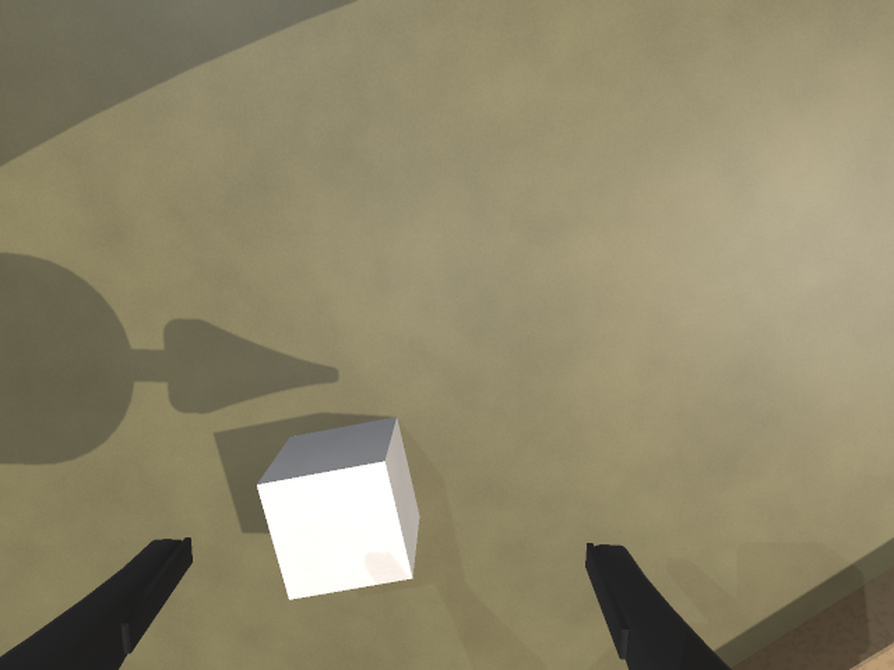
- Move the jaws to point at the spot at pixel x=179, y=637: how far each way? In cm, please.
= 10.0 to the left; 11.2 down
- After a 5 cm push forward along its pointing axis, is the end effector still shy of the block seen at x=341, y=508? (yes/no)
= Yes.
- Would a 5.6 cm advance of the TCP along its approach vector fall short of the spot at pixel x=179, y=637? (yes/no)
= Yes.
